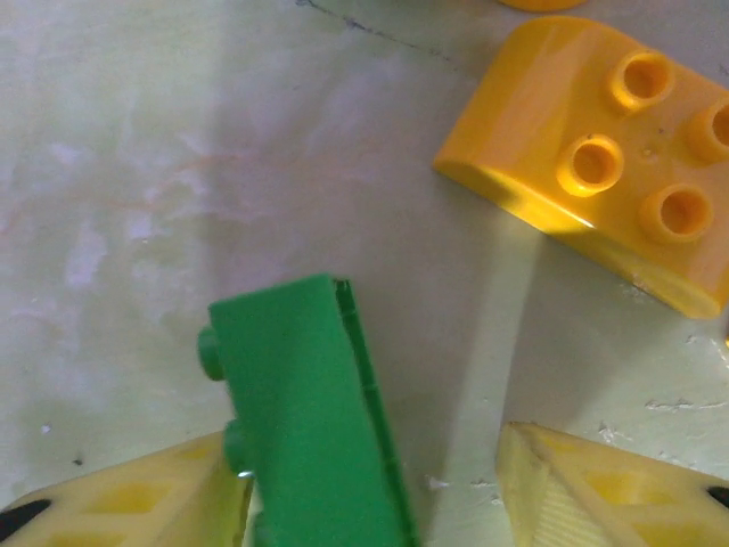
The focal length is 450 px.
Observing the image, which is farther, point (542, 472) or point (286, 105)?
point (286, 105)

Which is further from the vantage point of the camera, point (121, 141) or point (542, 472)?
point (121, 141)

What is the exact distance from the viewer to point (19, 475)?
9.9 centimetres

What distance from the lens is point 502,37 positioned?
0.10 meters

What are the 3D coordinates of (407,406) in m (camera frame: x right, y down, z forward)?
(0.008, 0.028, 0.095)

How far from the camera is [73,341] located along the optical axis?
0.10 meters

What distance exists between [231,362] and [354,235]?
41 millimetres

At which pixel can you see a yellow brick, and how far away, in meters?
[598,160], 0.074 meters

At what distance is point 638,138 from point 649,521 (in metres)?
0.06

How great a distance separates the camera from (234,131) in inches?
3.85

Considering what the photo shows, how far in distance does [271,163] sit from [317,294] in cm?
4.4

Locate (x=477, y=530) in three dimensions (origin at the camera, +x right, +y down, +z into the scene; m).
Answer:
(0.024, 0.055, 0.094)

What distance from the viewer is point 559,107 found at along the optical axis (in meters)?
0.08

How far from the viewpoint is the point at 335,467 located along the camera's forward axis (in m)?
0.07

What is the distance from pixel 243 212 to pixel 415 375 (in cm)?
5.2

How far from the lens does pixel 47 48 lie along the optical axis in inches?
3.95

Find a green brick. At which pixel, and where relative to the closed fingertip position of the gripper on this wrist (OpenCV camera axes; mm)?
[302, 399], offset (-11, -18, -28)

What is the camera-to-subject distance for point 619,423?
0.304ft
